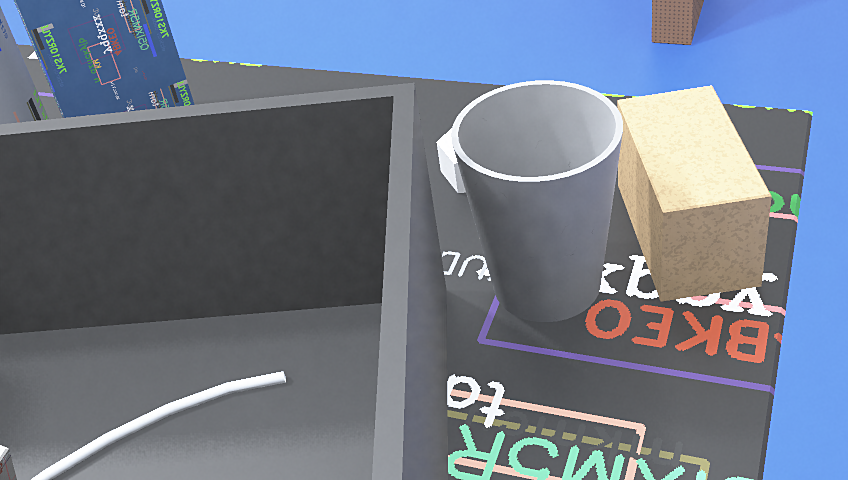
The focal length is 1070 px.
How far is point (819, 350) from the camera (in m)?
1.536
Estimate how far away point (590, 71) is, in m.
2.146
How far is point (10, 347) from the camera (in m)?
0.526
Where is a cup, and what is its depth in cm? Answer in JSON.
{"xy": [543, 214], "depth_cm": 44.4}
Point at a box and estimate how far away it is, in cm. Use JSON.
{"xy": [692, 194], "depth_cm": 46.8}
